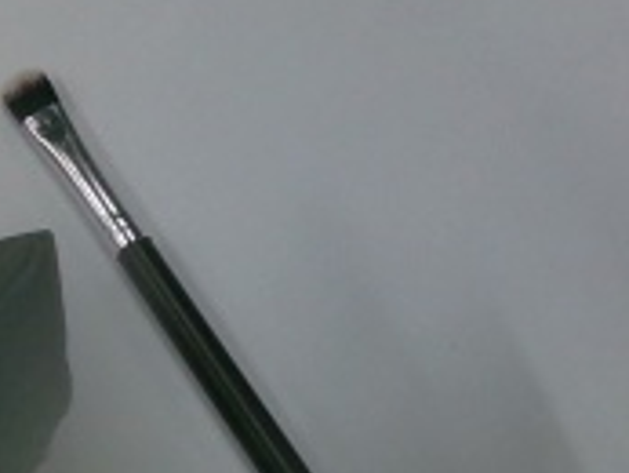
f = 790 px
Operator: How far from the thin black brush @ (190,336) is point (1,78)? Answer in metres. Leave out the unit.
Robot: 0.080
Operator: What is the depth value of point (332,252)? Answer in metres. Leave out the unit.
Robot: 0.167
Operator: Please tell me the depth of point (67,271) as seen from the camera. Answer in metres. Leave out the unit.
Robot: 0.167
